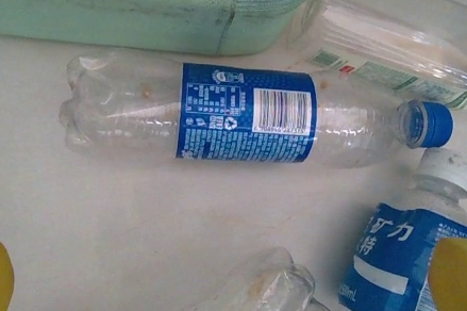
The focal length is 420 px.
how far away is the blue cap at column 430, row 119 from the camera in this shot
~258 millimetres
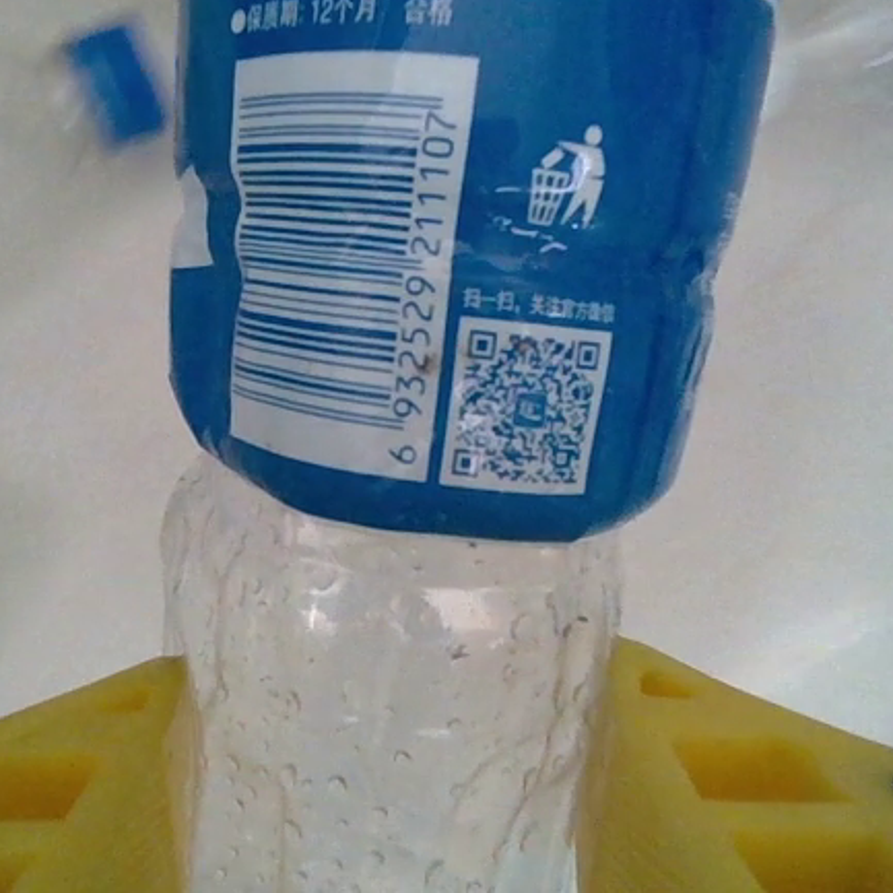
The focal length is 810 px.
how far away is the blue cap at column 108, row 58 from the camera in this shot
~201 millimetres
